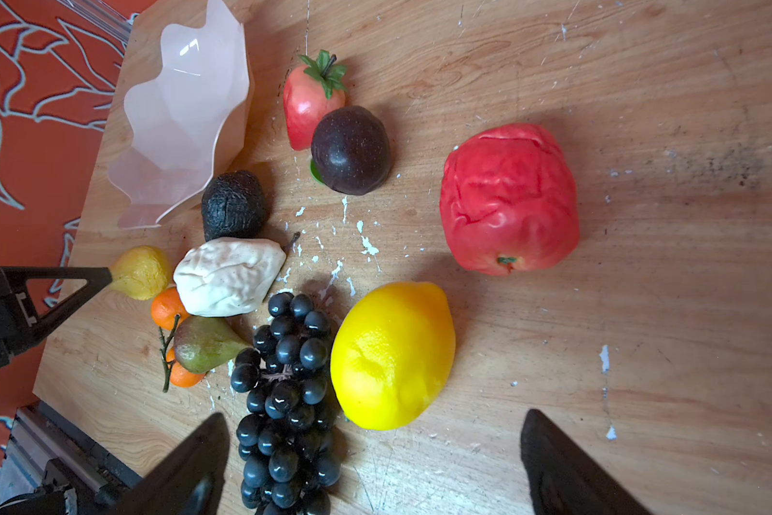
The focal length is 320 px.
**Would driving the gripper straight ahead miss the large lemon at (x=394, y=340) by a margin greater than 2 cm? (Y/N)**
Y

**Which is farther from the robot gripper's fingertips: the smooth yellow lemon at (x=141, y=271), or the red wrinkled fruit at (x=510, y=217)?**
The smooth yellow lemon

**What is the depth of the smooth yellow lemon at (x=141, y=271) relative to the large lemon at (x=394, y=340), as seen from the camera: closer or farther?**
Farther

